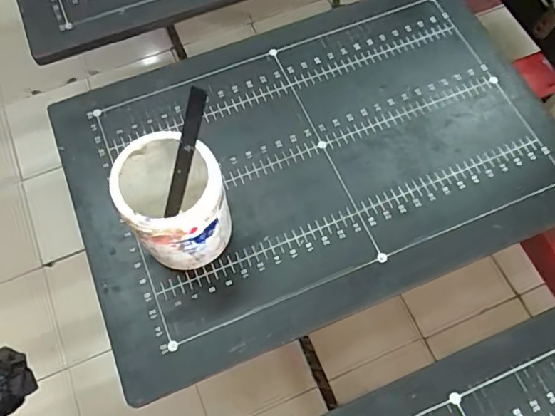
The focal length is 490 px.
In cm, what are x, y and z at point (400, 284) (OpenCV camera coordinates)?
(13.9, 8.6, 55.4)

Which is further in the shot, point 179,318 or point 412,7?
point 412,7

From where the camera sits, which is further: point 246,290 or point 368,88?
point 368,88

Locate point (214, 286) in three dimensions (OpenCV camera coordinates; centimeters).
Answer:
(-7.1, 8.8, 54.9)

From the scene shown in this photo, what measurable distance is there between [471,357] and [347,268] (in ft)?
0.52

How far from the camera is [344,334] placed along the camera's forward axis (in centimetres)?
133.5

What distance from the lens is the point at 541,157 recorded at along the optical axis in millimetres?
611

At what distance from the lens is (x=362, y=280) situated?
549 millimetres

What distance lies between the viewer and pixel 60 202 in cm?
170.2

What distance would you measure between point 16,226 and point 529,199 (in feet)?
5.53

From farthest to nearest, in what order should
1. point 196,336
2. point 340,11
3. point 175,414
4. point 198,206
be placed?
point 175,414 > point 340,11 > point 196,336 > point 198,206

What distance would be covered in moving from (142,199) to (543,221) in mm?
465

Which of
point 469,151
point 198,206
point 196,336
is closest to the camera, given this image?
point 198,206

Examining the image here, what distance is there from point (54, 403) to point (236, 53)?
1149 millimetres

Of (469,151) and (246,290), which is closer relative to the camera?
(246,290)

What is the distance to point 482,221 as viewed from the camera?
57.4 centimetres

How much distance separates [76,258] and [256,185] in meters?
1.10

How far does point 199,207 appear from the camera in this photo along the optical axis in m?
0.43

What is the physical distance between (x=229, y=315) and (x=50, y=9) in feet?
1.84

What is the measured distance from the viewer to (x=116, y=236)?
1.879ft

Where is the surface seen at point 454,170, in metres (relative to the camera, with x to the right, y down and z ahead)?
(0.215, -0.046, 0.598)

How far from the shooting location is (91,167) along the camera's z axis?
62.0cm

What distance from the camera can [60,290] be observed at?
1.50 meters
